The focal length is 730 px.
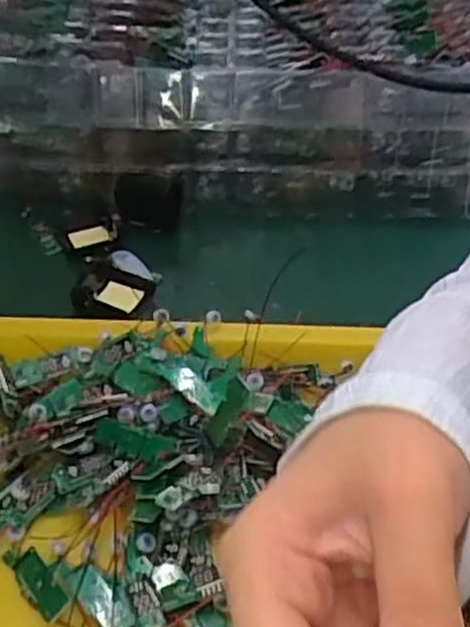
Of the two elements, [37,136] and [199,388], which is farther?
[37,136]

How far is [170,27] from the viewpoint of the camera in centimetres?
57.3

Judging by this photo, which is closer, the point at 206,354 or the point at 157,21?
the point at 206,354

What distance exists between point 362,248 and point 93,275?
0.185 meters

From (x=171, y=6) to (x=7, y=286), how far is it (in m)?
0.290

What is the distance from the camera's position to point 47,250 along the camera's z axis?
0.495 meters

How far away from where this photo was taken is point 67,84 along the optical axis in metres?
0.475

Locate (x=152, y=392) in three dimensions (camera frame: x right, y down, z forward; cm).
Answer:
(-3.9, 3.8, 35.3)

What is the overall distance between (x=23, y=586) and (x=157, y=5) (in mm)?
472

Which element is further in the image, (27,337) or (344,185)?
(344,185)

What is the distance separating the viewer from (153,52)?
0.517 m

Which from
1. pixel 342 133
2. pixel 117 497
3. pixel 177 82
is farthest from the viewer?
pixel 342 133

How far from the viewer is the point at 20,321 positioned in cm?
38.3

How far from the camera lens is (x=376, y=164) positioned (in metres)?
0.525

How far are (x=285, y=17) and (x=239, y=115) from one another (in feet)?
0.483

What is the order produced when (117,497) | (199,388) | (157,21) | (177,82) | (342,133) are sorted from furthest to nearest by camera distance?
(157,21) > (342,133) > (177,82) > (199,388) > (117,497)

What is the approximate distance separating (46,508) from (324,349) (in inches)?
6.07

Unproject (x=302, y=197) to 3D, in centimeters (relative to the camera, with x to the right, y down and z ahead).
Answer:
(4.9, -8.4, 53.0)

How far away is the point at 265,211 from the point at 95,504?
0.918 ft

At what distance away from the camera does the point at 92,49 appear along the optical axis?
1.610 ft

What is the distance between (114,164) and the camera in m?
0.525

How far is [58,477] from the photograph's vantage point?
328mm

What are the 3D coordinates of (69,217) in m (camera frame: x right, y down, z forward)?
(-0.115, -0.067, 0.514)
